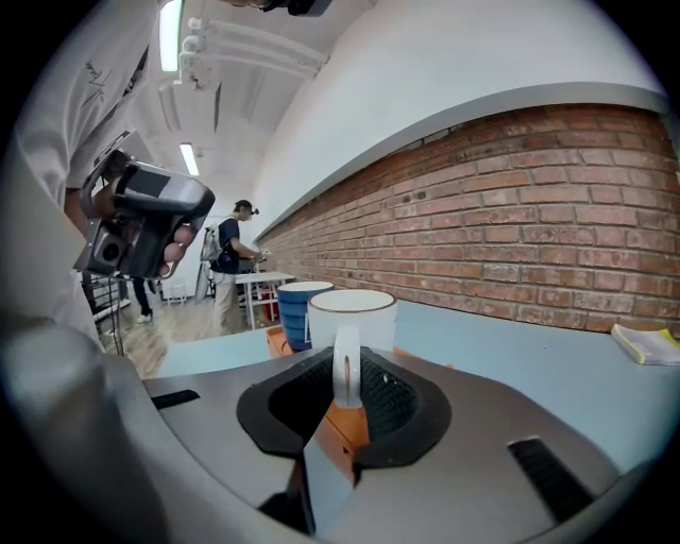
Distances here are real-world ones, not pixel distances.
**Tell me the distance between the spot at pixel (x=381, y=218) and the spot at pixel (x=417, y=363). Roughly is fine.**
73 centimetres

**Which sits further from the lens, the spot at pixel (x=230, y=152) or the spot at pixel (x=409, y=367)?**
the spot at pixel (x=230, y=152)

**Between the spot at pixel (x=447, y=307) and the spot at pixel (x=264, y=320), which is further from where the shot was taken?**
the spot at pixel (x=264, y=320)

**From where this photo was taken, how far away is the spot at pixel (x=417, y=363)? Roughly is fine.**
8 centimetres

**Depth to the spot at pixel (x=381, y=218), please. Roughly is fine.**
73 centimetres

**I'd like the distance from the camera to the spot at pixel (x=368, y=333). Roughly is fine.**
11 centimetres

